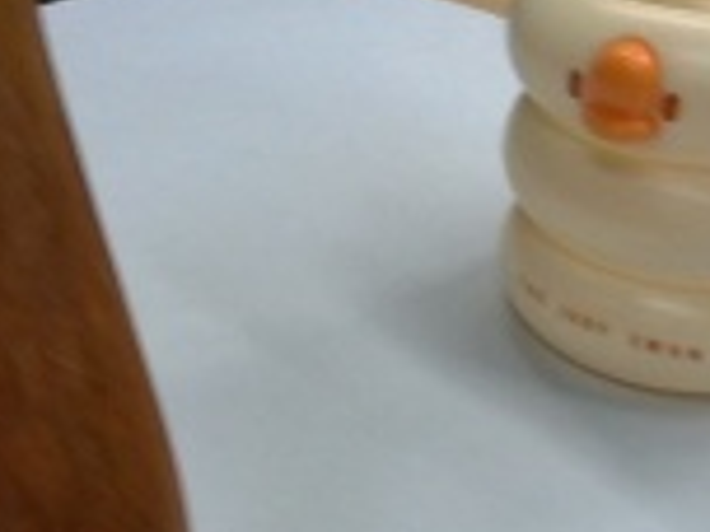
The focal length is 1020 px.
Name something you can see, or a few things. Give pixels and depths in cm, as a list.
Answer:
- brush handle (39, 375): 13.2 cm

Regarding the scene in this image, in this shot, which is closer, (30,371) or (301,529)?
(30,371)

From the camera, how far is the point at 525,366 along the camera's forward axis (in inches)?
10.90

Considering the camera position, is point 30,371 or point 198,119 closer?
point 30,371

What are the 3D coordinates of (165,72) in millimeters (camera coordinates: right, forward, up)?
(-87, 471, 89)

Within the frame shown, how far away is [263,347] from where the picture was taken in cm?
29.0

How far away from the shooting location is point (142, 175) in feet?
1.26

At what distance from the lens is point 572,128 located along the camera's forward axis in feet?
0.79

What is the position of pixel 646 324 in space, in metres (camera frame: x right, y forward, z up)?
(0.072, 0.248, -0.014)

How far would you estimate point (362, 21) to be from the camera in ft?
1.72

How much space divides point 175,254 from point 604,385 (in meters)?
0.15

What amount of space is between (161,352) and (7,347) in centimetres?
15.8

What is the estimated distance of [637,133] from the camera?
22.1cm

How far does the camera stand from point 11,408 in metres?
0.13

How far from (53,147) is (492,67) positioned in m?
0.35

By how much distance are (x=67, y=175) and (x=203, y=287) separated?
0.613 ft

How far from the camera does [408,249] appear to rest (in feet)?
1.09
